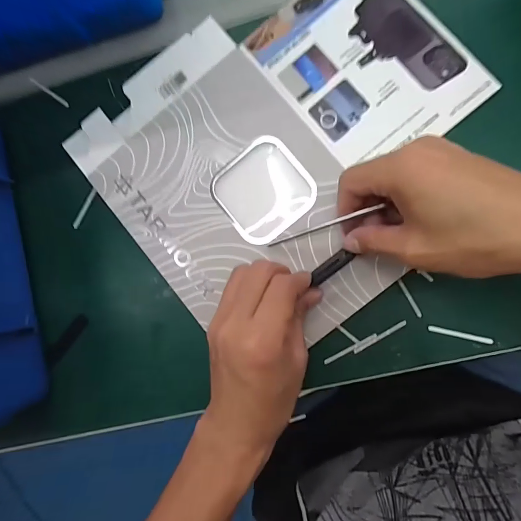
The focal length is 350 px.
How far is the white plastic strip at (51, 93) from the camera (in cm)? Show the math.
Endpoints: (29, 78), (69, 106)
Physical size ≈ 4.1 cm
Size in the image = √((69 − 29)² + (106 − 78)²) = 49 px
Distance from the camera = focal length × physical size / size in the image = 350 × 4.1 / 49 = 29.3 cm
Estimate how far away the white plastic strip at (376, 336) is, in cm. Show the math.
Endpoints: (353, 350), (406, 320)
Physical size ≈ 4.5 cm
Size in the image = √((406 − 353)² + (350 − 320)²) = 61 px
Distance from the camera = focal length × physical size / size in the image = 350 × 4.5 / 61 = 25.8 cm
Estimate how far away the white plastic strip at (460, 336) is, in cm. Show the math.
Endpoints: (427, 328), (494, 342)
Physical size ≈ 5.0 cm
Size in the image = √((494 − 427)² + (342 − 328)²) = 68 px
Distance from the camera = focal length × physical size / size in the image = 350 × 5.0 / 68 = 25.7 cm
